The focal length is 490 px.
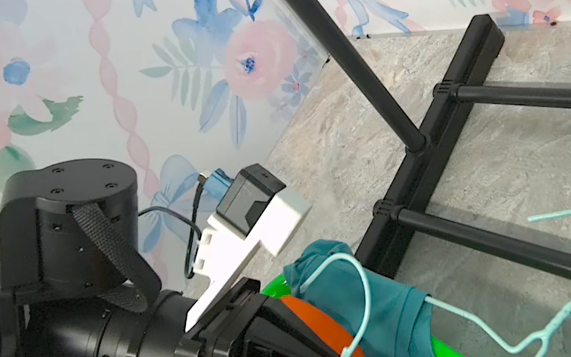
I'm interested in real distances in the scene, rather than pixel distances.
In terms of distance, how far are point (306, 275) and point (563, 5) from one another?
42.7 cm

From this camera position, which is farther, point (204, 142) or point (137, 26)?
point (204, 142)

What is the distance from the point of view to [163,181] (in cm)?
80.4

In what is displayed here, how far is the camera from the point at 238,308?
32.8 centimetres

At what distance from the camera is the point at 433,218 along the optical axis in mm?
485

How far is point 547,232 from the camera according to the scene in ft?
1.394

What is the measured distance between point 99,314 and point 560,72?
19.01 inches

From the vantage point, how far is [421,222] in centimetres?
49.3

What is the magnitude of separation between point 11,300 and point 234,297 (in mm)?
120

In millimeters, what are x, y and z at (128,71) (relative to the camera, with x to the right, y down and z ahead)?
(-217, -148, 749)

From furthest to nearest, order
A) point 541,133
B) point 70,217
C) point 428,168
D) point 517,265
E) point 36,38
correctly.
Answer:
point 36,38
point 428,168
point 541,133
point 517,265
point 70,217

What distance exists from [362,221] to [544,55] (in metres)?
0.285

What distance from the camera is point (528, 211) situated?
44.8 cm

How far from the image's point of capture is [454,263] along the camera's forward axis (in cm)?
47.7

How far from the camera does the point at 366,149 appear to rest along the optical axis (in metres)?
0.659

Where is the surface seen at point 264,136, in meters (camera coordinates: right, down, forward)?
(-0.032, -0.072, 0.889)

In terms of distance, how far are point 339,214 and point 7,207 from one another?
402mm

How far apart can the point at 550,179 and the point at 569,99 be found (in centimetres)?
7.8

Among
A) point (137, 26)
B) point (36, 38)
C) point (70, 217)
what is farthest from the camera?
point (137, 26)

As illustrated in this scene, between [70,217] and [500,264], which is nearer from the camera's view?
[70,217]

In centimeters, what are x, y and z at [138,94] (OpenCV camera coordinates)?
(-20.6, -11.9, 76.0)

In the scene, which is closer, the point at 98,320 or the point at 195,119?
the point at 98,320

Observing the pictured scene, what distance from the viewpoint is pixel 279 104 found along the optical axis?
89.5 cm
